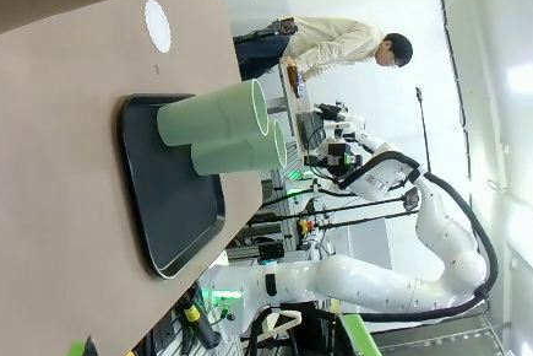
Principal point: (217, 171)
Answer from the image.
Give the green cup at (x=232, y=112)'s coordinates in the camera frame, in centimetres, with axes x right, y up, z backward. (1.5, 8.1, -62.3)
